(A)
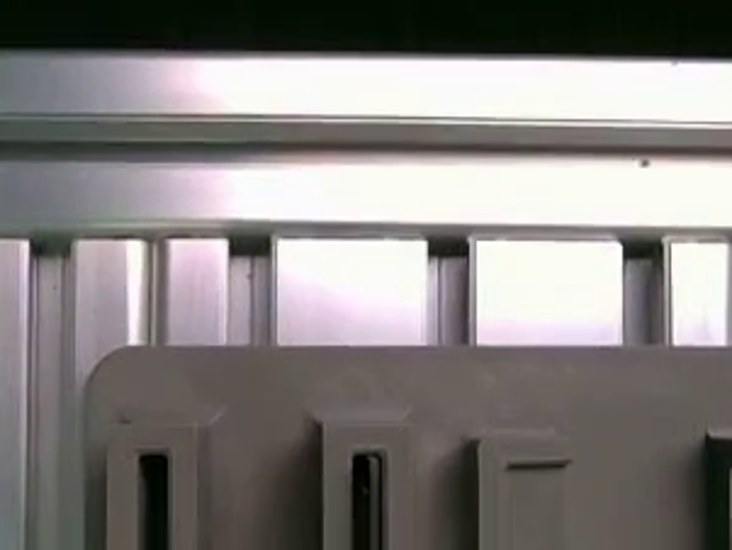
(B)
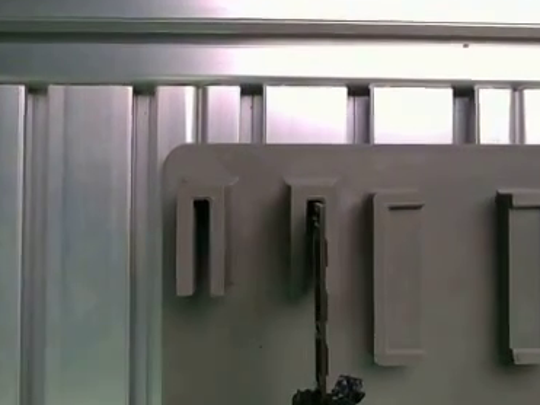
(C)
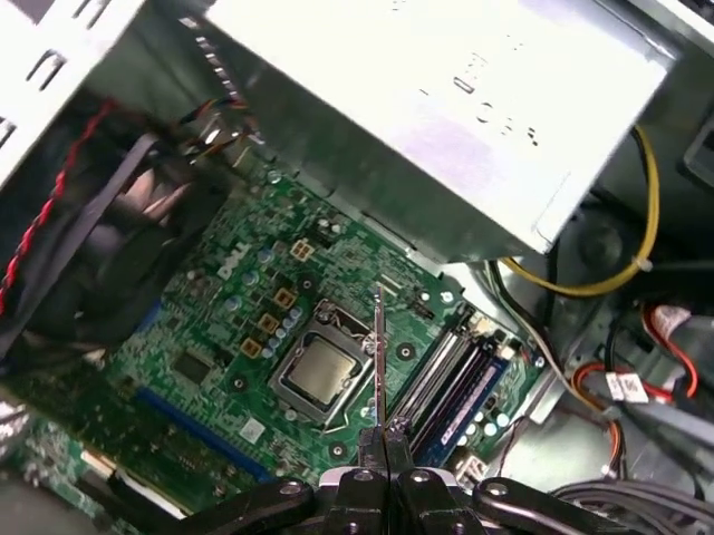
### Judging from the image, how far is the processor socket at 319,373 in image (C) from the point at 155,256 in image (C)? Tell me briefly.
It's about 12.1 cm.

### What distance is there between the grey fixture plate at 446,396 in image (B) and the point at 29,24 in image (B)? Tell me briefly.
It's about 20.2 cm.

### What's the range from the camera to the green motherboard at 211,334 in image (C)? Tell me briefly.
Somewhere near 27.5 cm.

